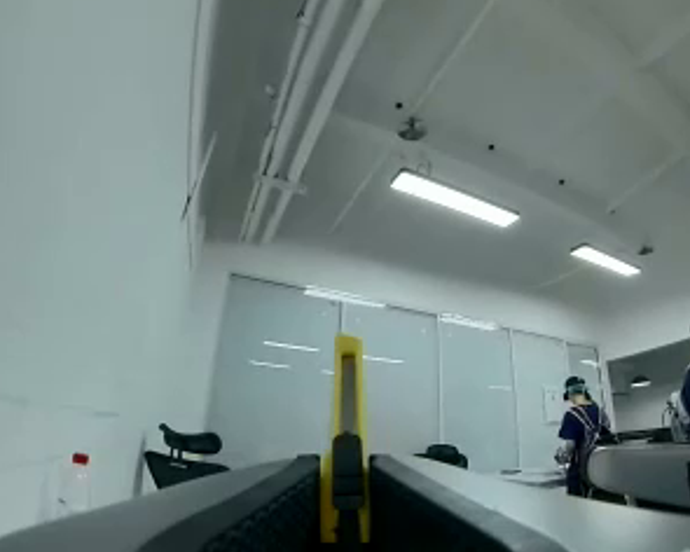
Along the viewing direction, how far away is pixel (118, 36)? Give it in meters. Just the number.
=> 0.49
What is the distance between the camera and pixel (45, 494)? Give it in meters. Just the number.
=> 0.47
So how far away from us is pixel (382, 382) in this picture? Give it in meters. Just the number.
=> 3.03
Give me the range from the camera to pixel (258, 78). Give it in meters. Just the number.
=> 2.32
